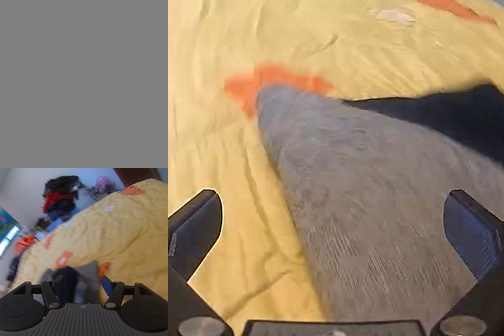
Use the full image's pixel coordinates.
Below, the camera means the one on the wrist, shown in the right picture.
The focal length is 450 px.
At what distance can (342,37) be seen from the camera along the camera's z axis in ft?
1.528

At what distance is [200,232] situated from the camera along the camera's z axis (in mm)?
119

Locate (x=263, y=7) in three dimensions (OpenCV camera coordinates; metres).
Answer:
(-0.085, -0.183, 0.489)

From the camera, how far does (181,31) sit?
403 millimetres

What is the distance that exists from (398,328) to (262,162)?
223 millimetres

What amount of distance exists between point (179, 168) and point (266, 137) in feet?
0.201

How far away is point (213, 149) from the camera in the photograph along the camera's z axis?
0.919 feet

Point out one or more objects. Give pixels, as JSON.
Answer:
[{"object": "grey sweater", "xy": [375, 193]}]

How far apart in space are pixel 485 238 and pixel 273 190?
0.553 feet

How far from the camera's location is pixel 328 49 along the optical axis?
1.430 ft

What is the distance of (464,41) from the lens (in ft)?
1.739

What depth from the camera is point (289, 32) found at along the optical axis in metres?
0.450

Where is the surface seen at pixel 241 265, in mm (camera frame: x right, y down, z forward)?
(-45, 49, 213)

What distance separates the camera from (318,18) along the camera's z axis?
49.6cm

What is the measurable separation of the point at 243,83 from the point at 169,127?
0.086 metres
